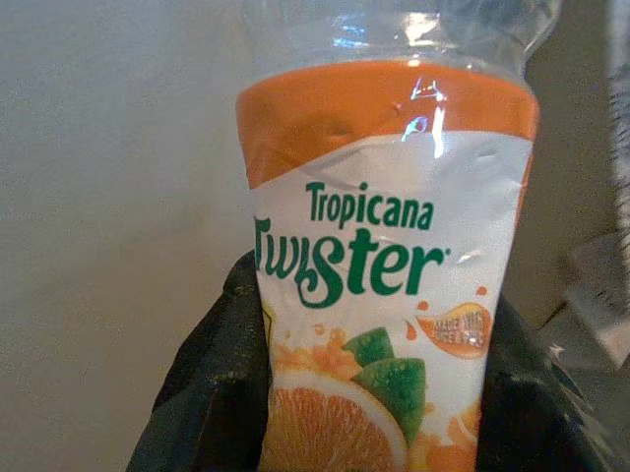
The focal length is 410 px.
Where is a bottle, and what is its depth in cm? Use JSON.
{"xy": [388, 113], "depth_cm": 5.8}
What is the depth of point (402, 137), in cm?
5.9
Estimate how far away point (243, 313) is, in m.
0.069
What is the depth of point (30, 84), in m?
0.178
